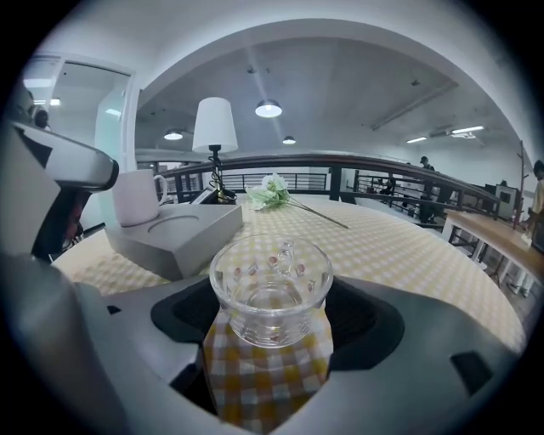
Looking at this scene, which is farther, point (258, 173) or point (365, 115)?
point (258, 173)

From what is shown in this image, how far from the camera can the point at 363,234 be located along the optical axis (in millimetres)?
231

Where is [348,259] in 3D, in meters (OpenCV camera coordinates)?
(0.110, 0.064, 0.162)

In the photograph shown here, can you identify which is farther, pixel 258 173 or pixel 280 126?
pixel 258 173

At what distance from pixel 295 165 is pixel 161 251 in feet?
2.56

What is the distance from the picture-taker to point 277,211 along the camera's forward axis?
374 mm

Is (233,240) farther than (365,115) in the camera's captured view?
No

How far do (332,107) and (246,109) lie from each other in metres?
2.68

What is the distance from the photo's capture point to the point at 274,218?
0.32 metres

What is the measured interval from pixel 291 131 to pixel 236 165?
4.59 meters

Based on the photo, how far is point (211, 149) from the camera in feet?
1.26

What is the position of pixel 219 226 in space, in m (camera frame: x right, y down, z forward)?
(-0.079, 0.017, 0.187)

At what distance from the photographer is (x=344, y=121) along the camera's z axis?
3583 millimetres

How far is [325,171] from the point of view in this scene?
15.999 feet

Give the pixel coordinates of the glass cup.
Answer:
(269, 288)

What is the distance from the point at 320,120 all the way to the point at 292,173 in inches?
90.33

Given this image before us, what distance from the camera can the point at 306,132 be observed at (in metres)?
4.25

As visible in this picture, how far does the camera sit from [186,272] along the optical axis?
0.12 m
